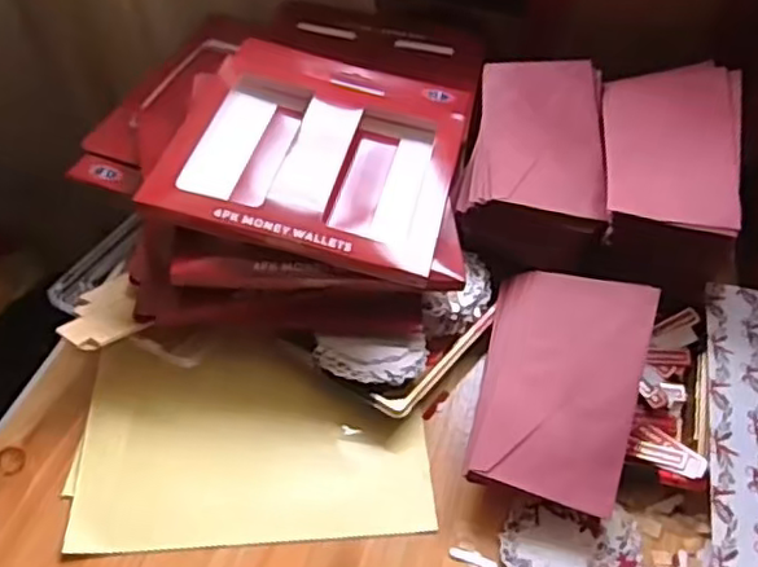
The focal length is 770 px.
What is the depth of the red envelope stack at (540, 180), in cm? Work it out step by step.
Endpoints: (530, 61), (530, 269)
True span ≈ 17.2 cm
Span in pixels = 269 - 61 = 208 px
Distance = focal length · true span / span in pixels = 770 · 17.2 / 208 = 63.7 cm
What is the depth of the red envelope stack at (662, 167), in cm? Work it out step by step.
Endpoints: (684, 66), (684, 299)
True span ≈ 18.4 cm
Span in pixels = 299 - 66 = 233 px
Distance = focal length · true span / span in pixels = 770 · 18.4 / 233 = 60.8 cm
